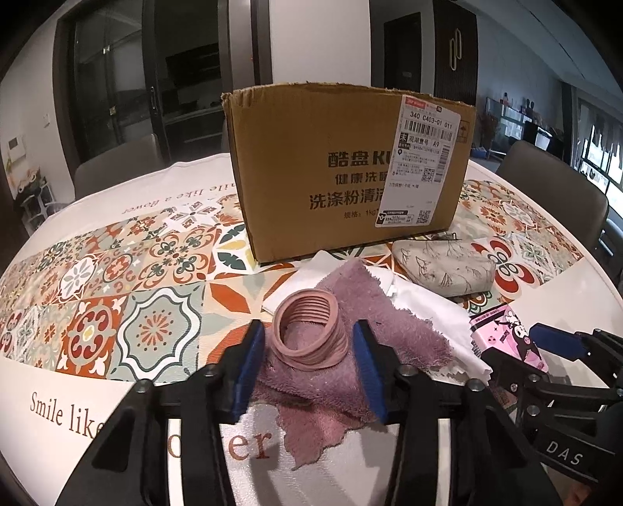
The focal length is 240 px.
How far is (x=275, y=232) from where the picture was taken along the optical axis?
19.7 centimetres

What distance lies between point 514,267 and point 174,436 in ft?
1.176

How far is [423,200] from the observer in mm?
213

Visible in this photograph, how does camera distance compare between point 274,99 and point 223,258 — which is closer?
point 274,99

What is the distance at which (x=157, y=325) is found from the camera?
169 mm

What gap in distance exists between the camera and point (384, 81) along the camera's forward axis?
2594mm

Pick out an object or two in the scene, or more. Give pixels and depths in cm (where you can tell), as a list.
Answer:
- pink ribbed ring [309, 334]
- white cloth [435, 311]: 15.4 cm
- patterned tile runner [116, 304]: 18.4 cm
- purple towel [393, 327]: 13.7 cm

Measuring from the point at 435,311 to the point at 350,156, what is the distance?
5.18 inches

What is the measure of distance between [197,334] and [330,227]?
142 millimetres

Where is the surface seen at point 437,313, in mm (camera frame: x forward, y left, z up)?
(151, -92, -35)

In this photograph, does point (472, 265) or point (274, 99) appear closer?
point (274, 99)

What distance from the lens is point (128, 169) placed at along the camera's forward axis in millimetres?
529

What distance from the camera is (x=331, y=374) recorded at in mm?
113

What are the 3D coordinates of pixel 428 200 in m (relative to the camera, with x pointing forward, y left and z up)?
(0.216, -0.122, 0.065)

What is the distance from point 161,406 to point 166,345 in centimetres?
11.2

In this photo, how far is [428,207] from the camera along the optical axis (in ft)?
0.724

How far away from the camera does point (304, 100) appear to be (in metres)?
0.133

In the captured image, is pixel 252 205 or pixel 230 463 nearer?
pixel 230 463
